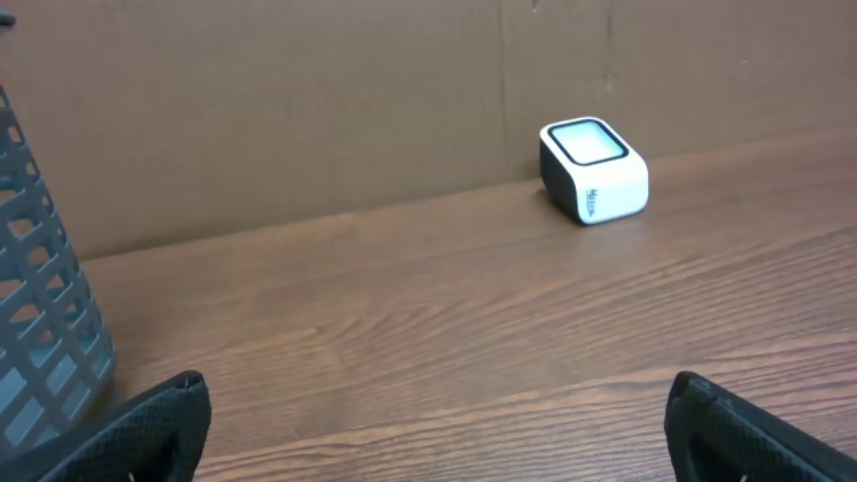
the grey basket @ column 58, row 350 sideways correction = left 245 millimetres
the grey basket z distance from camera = 282 millimetres
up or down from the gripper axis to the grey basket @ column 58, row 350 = down
